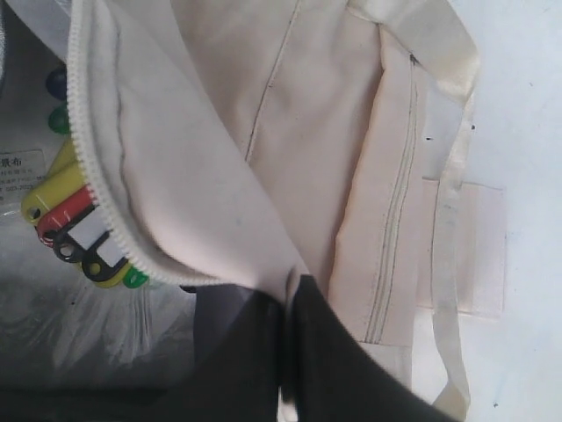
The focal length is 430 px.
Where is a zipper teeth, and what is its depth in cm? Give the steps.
Location: (381, 302)
Edges: (373, 341), (415, 93)
Size in the image = sqrt((415 - 373)^2 + (341 - 93)^2) = 252 px
Physical size: about 16.7 cm
Depth = focal length * physical size / size in the image = 430 * 16.7 / 252 = 28.5 cm
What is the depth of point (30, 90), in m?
0.264
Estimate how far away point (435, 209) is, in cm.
34.8
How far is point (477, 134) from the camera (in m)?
0.373
